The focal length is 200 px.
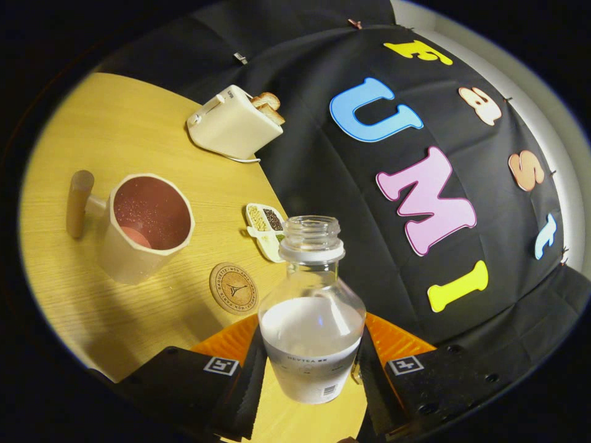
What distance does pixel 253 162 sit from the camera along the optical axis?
68.2 centimetres

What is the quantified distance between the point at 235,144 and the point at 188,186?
196 mm

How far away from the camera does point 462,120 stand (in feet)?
1.63

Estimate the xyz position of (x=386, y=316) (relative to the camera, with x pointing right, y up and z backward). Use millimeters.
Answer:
(357, -436, -660)

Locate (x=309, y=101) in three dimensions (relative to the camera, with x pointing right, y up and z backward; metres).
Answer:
(0.042, 0.549, -0.666)

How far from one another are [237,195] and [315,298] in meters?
0.42

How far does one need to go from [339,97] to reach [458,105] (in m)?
0.52

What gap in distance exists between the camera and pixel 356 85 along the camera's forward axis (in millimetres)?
606

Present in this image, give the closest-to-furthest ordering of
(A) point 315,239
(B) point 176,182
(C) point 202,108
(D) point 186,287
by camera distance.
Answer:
(A) point 315,239
(D) point 186,287
(B) point 176,182
(C) point 202,108

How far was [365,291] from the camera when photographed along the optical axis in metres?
0.68

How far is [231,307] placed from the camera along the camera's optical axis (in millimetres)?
234

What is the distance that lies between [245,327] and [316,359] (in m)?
0.05

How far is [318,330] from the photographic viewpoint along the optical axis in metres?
0.09

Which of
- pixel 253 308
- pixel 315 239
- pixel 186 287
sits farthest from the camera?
pixel 253 308

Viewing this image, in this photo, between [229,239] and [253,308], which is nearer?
[253,308]

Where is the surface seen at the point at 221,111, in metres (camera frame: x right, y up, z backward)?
(-0.163, 0.266, -0.345)

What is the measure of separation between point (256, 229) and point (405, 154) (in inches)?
22.66

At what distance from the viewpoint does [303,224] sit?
95 millimetres

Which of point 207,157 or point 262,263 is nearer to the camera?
point 262,263

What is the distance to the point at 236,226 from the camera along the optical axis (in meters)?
0.39

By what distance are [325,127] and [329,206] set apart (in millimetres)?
338

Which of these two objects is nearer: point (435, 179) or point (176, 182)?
point (176, 182)

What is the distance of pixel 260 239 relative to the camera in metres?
0.37
